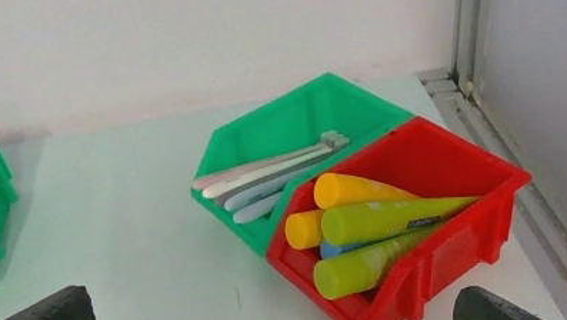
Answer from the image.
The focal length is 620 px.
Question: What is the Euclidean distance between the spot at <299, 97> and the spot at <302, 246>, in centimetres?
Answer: 19.5

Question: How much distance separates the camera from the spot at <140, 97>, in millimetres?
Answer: 757

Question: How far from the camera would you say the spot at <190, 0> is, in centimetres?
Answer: 70.1

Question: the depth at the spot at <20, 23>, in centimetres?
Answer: 68.5

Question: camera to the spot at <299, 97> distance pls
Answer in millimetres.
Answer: 619

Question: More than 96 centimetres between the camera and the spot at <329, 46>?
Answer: No.

